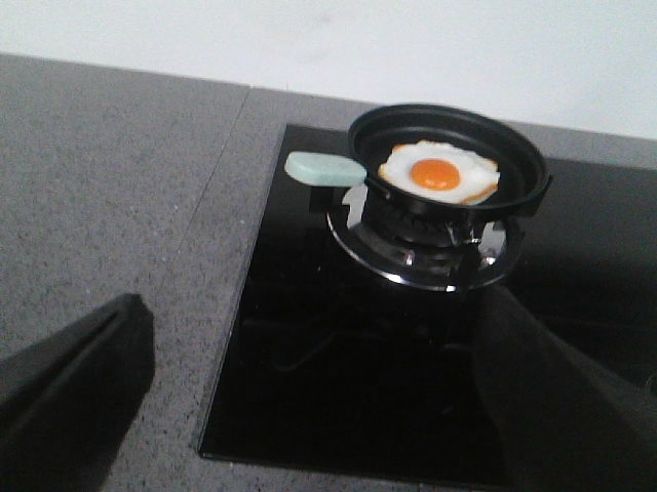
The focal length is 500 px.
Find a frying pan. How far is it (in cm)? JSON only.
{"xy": [386, 127], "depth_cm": 46.4}
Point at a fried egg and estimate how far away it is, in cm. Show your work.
Pixel: (436, 171)
Edge pixels: (387, 161), (497, 182)
Apparent span = sqrt((497 - 387)^2 + (182 - 161)^2) = 112 px
True span: about 9.0 cm
Depth = focal length * true span / apparent span = 500 * 9.0 / 112 = 40.2 cm
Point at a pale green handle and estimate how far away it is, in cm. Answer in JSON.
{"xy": [315, 169], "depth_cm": 31.9}
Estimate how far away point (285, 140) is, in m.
0.567
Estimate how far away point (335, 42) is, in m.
0.631
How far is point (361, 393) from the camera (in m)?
0.329
